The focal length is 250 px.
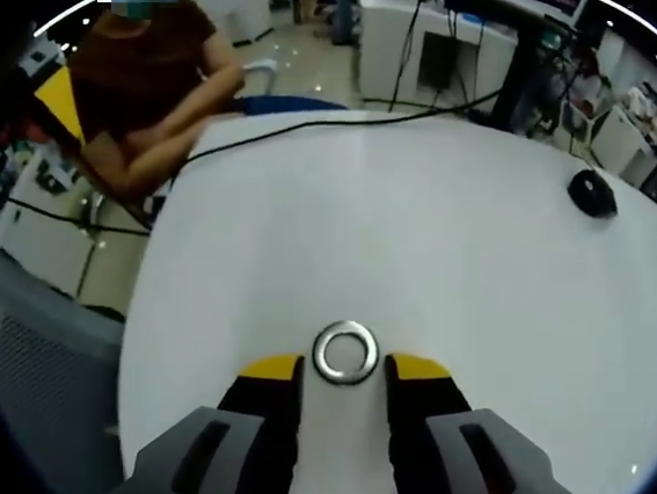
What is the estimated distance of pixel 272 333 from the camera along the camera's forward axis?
0.432ft

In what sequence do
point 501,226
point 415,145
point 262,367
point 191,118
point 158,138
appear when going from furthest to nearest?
point 191,118 > point 158,138 > point 415,145 > point 501,226 > point 262,367

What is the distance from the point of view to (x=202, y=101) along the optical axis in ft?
1.272

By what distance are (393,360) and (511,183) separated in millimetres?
197

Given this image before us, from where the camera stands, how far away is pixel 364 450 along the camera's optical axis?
0.316 ft

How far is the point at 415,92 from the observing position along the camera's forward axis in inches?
59.19

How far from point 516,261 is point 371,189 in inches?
4.85

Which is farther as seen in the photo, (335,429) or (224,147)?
(224,147)

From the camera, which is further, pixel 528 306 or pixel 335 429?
pixel 528 306

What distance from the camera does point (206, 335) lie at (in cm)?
13.2

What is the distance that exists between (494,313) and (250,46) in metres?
4.618

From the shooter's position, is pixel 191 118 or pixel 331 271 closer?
pixel 331 271

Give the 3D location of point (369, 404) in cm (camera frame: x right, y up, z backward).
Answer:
(2.1, -8.3, -11.0)

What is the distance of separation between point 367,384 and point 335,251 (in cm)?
8.2

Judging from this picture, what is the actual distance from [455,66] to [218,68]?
1.880 meters

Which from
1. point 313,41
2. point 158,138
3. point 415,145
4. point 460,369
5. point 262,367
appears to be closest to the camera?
point 262,367

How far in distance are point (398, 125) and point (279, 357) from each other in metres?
0.225

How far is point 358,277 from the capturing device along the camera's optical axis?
14.5 centimetres

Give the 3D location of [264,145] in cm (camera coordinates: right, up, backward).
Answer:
(-6.0, 9.5, -21.1)

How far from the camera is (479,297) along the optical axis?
13.3 centimetres

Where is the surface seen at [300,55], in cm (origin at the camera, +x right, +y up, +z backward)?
(-36.7, 239.9, -237.3)

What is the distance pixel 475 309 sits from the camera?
12.9 cm

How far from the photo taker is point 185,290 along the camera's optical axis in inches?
5.78
